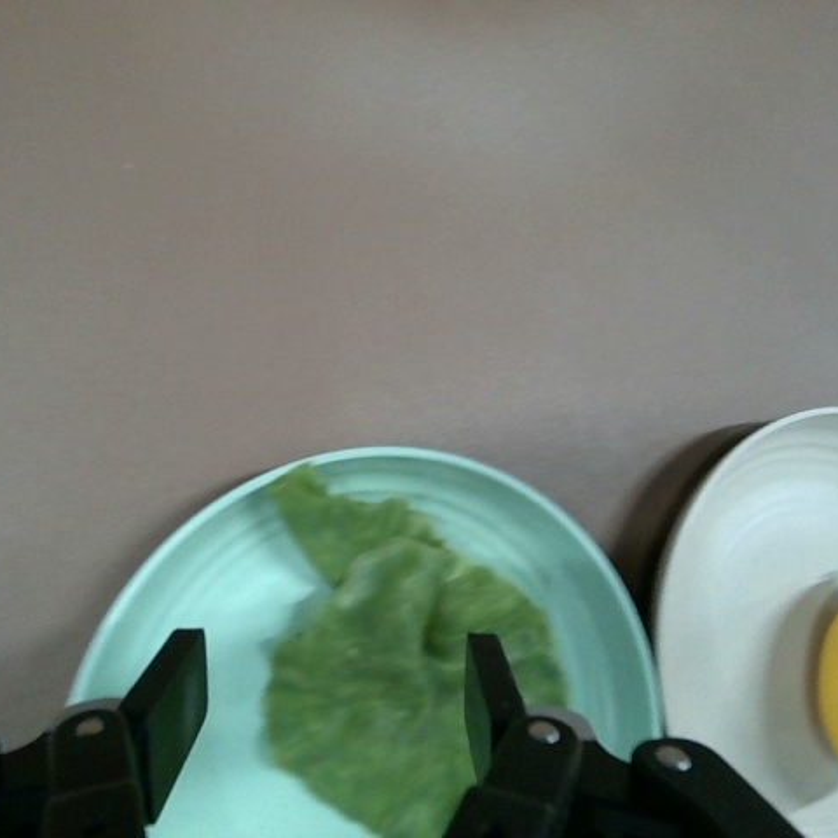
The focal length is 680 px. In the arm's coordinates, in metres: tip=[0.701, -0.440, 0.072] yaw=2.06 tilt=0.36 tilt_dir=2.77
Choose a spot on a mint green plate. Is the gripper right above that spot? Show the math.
Mint green plate: pixel (229, 575)
Spot straight below the gripper: (293, 640)
Offset right in the picture ≈ -0.021 m
Offset up in the picture ≈ 0.022 m
Picture right, in the arm's axes = (cos(yaw), sin(yaw)) = (cos(2.06), sin(2.06)) = (-0.470, 0.883)
Picture up, in the arm's axes = (-sin(yaw), cos(yaw)) = (-0.883, -0.470)
Move = offset right × picture right + offset up × picture up = -0.021 × (-0.470, 0.883) + 0.022 × (-0.883, -0.470) = (-0.010, -0.029) m
New position = tip + move = (0.701, -0.440) + (-0.010, -0.029) = (0.691, -0.469) m
Length of the move = √((-0.010)² + (-0.029)²) = 0.031 m
Lined up (within 0.02 m)? 0.031 ≥ 0.02, so no
